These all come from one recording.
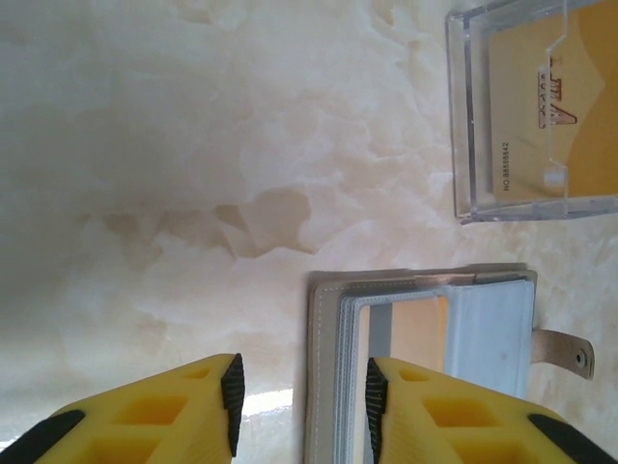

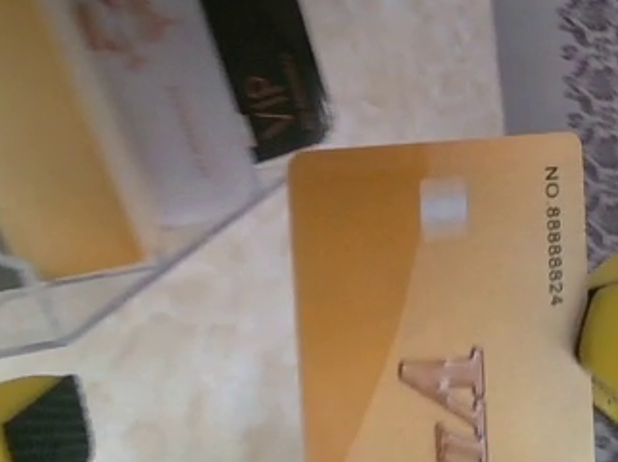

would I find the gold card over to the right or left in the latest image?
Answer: right
